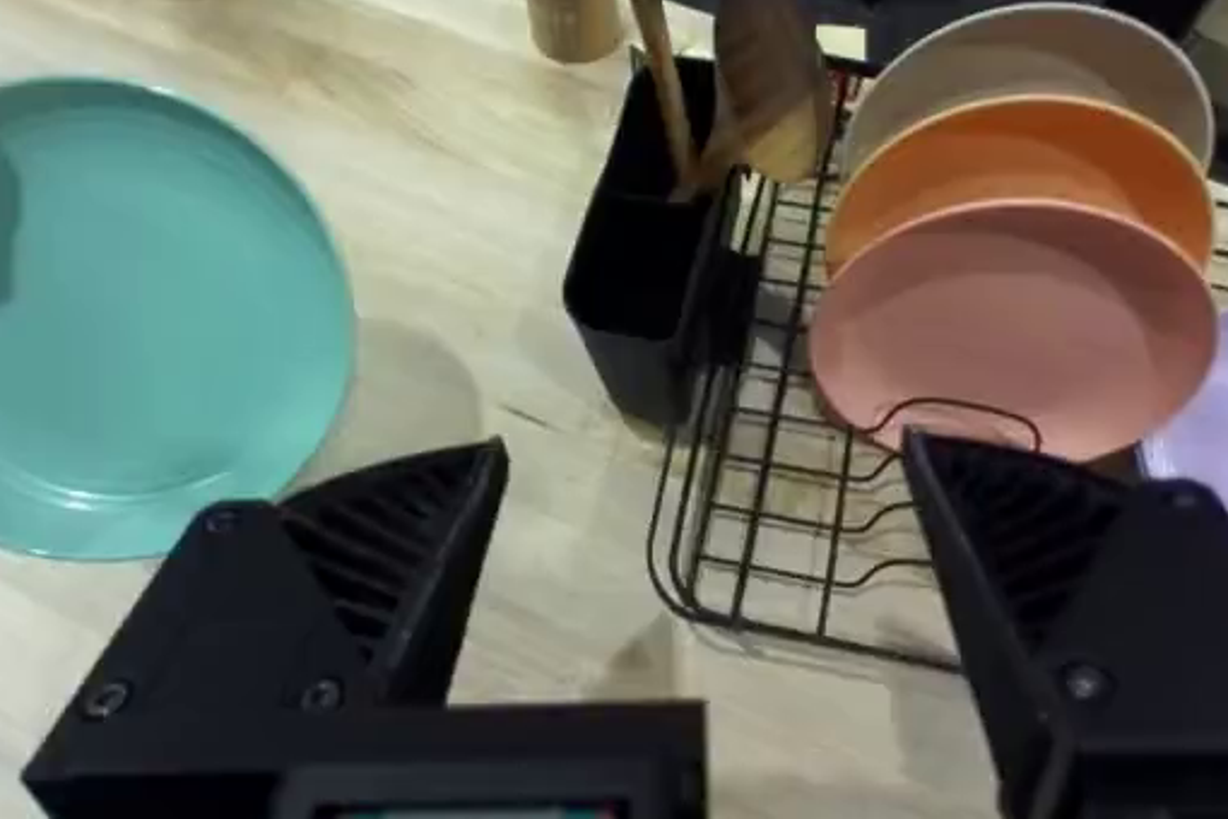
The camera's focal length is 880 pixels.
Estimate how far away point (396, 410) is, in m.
0.48
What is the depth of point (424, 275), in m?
0.52
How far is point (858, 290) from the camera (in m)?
0.41
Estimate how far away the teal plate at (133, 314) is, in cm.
31.8
